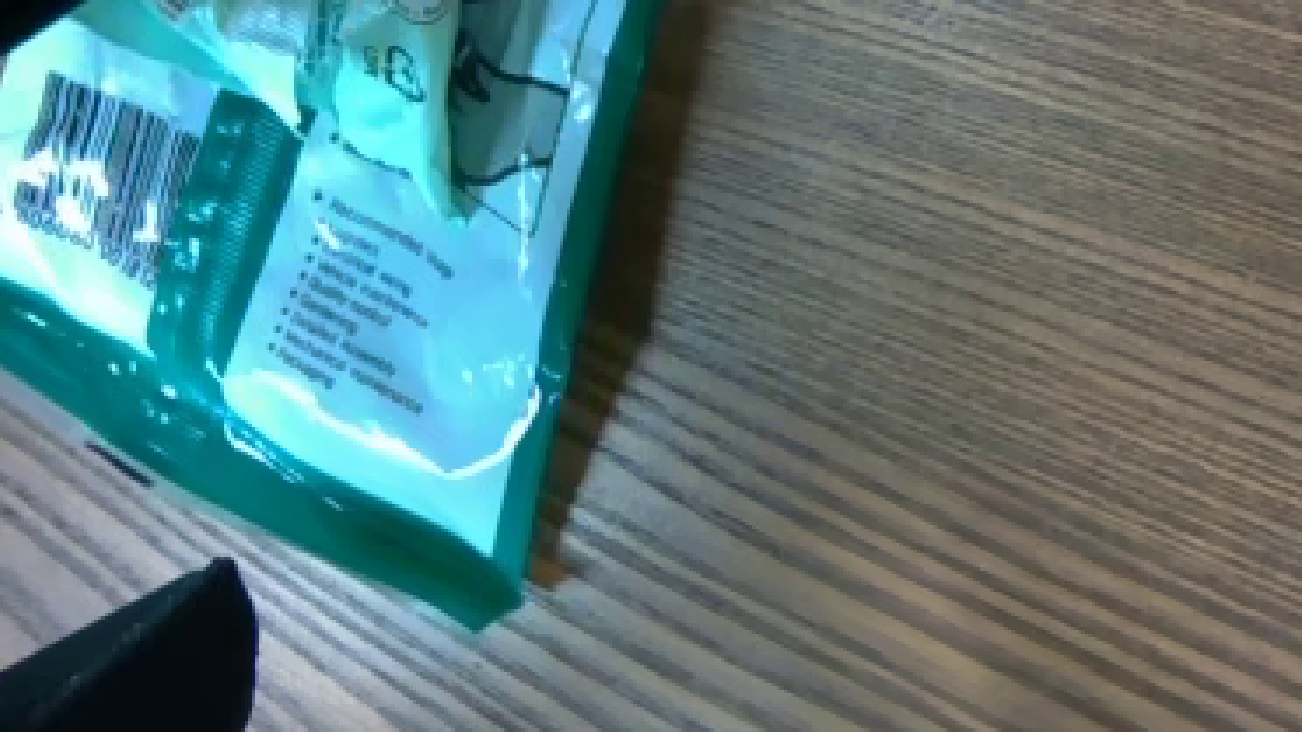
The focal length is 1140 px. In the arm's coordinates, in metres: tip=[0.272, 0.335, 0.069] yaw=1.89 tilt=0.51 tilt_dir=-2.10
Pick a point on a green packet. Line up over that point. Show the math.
Green packet: pixel (288, 320)
Going straight down, the gripper lands at: (987, 423)
Offset right in the image ≈ -0.123 m
Offset up in the image ≈ 0.009 m
Image right, in the arm's axes = (cos(yaw), sin(yaw)) = (cos(1.89), sin(1.89)) = (-0.314, 0.949)
Image up, in the arm's axes = (-sin(yaw), cos(yaw)) = (-0.949, -0.314)
Move = offset right × image right + offset up × image up = -0.123 × (-0.314, 0.949) + 0.009 × (-0.949, -0.314) = (0.030, -0.120) m
Target = tip + move = (0.272, 0.335) + (0.030, -0.120) = (0.302, 0.215) m
Distance to move = √(0.030² + (-0.120)²) = 0.124 m
Lined up already (within 0.02 m)? 0.124 ≥ 0.02, so no
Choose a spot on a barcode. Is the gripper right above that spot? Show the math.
Barcode: pixel (106, 148)
Going straight down, the gripper lands at: (987, 423)
Offset right in the image ≈ -0.164 m
Offset up in the image ≈ 0.040 m
Image right, in the arm's axes = (cos(yaw), sin(yaw)) = (cos(1.89), sin(1.89)) = (-0.314, 0.949)
Image up, in the arm's axes = (-sin(yaw), cos(yaw)) = (-0.949, -0.314)
Move = offset right × image right + offset up × image up = -0.164 × (-0.314, 0.949) + 0.040 × (-0.949, -0.314) = (0.014, -0.168) m
Target = tip + move = (0.272, 0.335) + (0.014, -0.168) = (0.286, 0.167) m
Distance to move = √(0.014² + (-0.168)²) = 0.169 m
Lined up (within 0.02 m)? 0.169 ≥ 0.02, so no
